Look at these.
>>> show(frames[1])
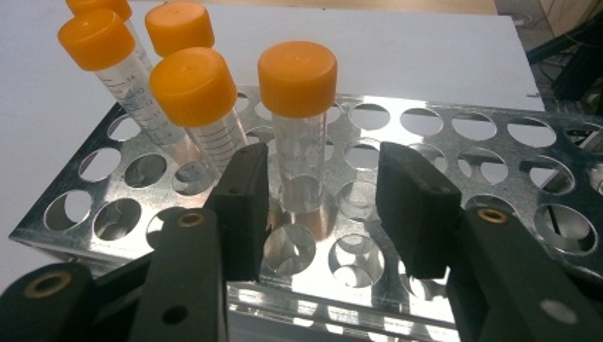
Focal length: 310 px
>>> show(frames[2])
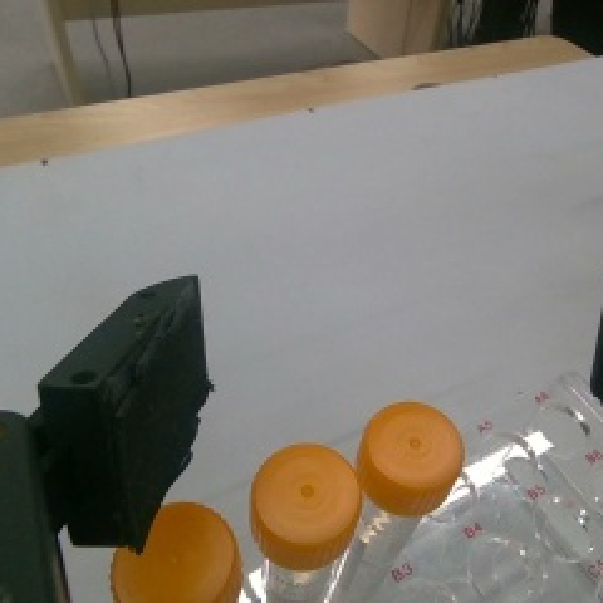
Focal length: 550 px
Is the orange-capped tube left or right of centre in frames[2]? right
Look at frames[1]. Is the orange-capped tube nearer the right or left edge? left
